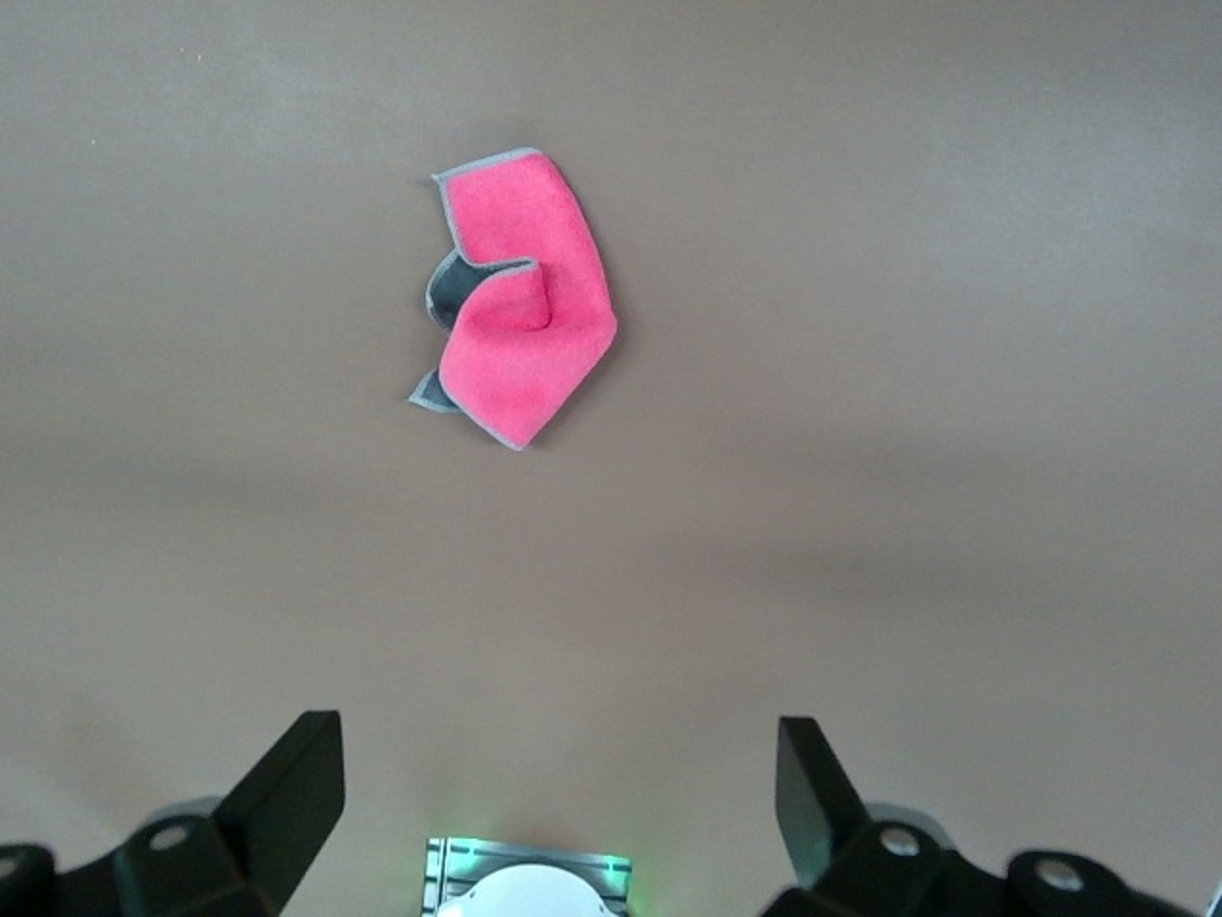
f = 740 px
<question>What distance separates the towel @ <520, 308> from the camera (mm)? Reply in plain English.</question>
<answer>The camera sees the towel @ <520, 308> at a depth of 540 millimeters.</answer>
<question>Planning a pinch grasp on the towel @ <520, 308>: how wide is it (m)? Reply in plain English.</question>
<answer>The towel @ <520, 308> is approximately 0.140 meters in width.</answer>
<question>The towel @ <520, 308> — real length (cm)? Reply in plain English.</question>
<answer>Judging from the image, the towel @ <520, 308> is about 21.4 centimeters long.</answer>
